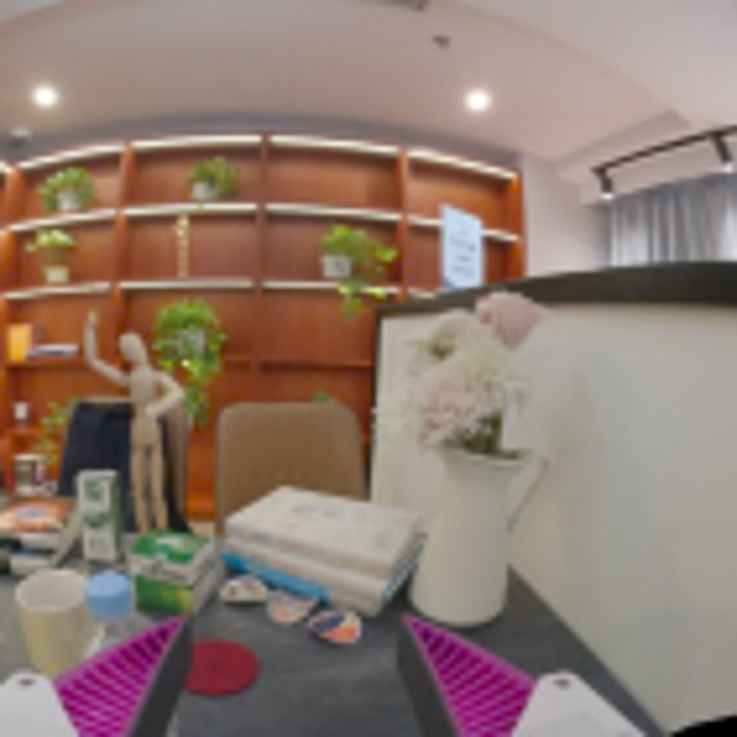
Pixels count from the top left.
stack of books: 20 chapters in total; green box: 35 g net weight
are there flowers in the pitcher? yes, there's a bunch of flowers in it.
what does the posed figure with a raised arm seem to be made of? light wood
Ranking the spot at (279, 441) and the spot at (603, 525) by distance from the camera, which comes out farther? the spot at (279, 441)
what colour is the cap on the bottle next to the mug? the bottle cap is light blue.
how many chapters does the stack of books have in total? 20 chapters
